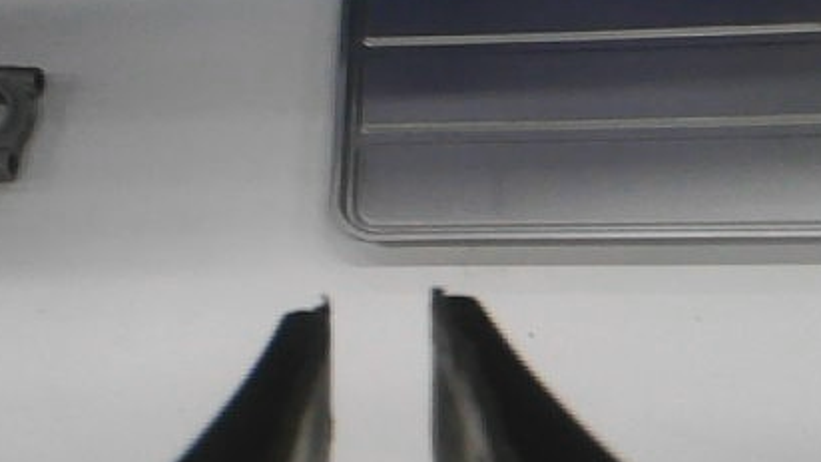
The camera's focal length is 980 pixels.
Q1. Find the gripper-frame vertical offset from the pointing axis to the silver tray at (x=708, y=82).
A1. 5.6 cm down

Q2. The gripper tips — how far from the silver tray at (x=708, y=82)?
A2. Approx. 30.5 cm

